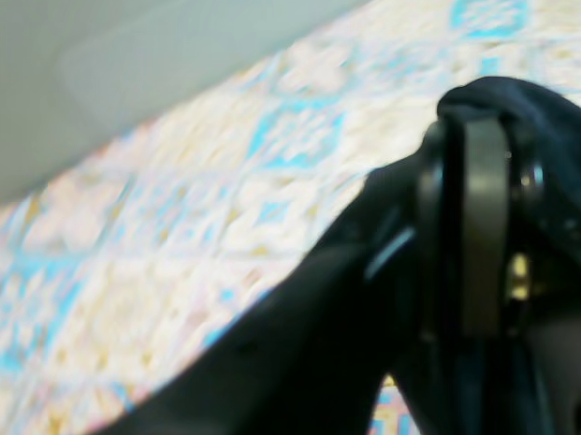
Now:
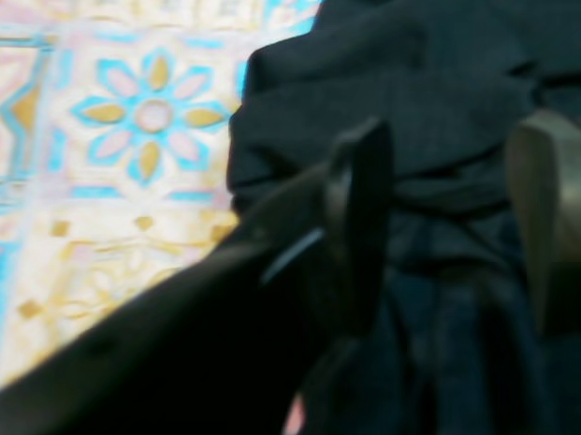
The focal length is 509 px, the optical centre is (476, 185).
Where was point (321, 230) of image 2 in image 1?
on the gripper
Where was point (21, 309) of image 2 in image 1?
out of view
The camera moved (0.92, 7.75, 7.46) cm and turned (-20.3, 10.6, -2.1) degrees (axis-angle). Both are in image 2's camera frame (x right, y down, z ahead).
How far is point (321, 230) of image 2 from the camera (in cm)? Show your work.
Same point in image 1: it moves with the camera, so can't triangulate
Depth ≈ 8.5 cm
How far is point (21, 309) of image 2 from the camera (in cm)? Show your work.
Same point in image 1: out of view, so can't triangulate
Depth ≈ 20.8 cm
